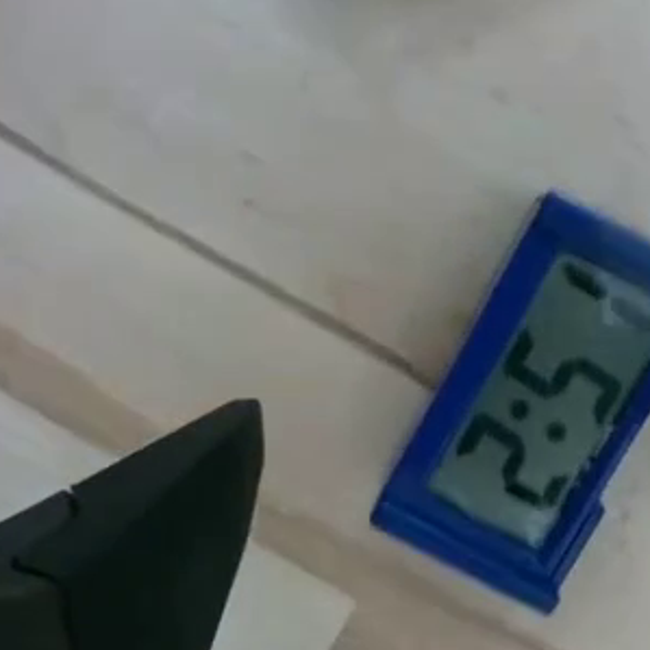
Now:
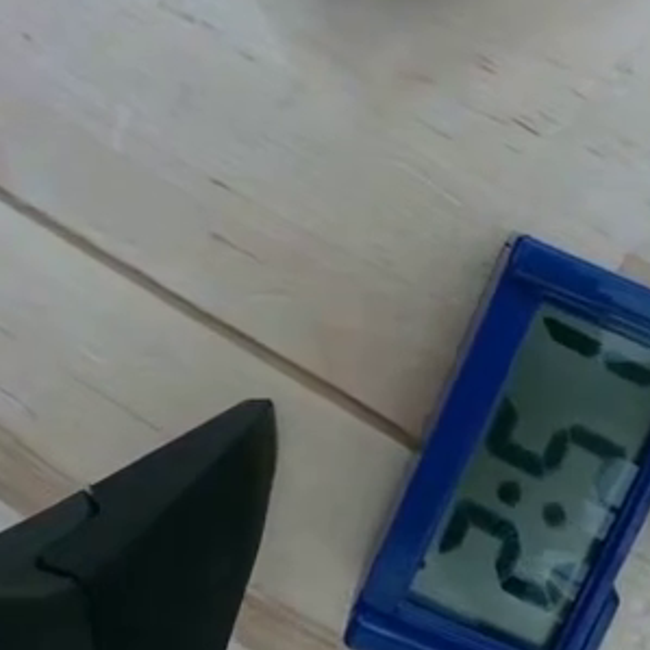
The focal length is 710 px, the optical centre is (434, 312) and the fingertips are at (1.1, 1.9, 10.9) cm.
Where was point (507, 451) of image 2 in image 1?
[521, 374]
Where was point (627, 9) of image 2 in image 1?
out of view
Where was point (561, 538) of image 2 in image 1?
[560, 452]
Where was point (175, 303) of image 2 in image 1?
[213, 260]
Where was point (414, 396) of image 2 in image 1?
[420, 336]
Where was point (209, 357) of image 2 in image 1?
[244, 307]
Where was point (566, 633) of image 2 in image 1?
[556, 533]
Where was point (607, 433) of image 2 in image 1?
[607, 367]
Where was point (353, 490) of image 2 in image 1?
[370, 416]
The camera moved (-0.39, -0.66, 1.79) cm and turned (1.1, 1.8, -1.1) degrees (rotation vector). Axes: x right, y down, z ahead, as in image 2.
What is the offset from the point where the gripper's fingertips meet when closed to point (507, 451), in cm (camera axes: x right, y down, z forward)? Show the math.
Match in image 1: (521, 374)
Lens distortion: small
Corrected for the turn = (521, 374) rotated by (-1.1, -1.8, 1.1) degrees = (497, 389)
Parallax in y = 389 - 451 = -62 px
Pixels from centre = 389 - 312 = 77 px
Depth = (focal length * move down - pixels from centre * move ahead) / parallax = (710 * (-0.66) - 77 * 1.79) / (-62) = (-468.6 - 137.83) / (-62) = -606.43 / (-62) = 9.8 cm
Right of the camera = (x - centre x) * depth / focal length = (507 - 434) * 9.8 / 710 = 1.0 cm
Down from the camera = (y - centre y) * depth / focal length = (451 - 312) * 9.8 / 710 = 1.9 cm
From the fingertips = (right, down, depth) - fingertips = (1.0, 1.9, 9.8) - (1.1, 1.9, 10.9) = (-0.1, 0.0, -1.1) cm
Would closing now pinch that exact spot? yes
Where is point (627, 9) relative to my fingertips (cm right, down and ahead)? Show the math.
Match in image 1: out of view, so can't triangulate
Depth by eye ~ 10.0 cm
Right of the camera = (x - centre x) * depth / focal length = (627 - 434) * 10.0 / 710 = 2.7 cm
Down from the camera = (y - centre y) * depth / focal length = (9 - 312) * 10.0 / 710 = -4.3 cm
From the fingertips = (right, down, depth) - fingertips = (2.7, -4.3, 10.0) - (1.1, 1.9, 10.9) = (1.6, -6.2, -0.9) cm
Would closing now pinch that exact spot? no
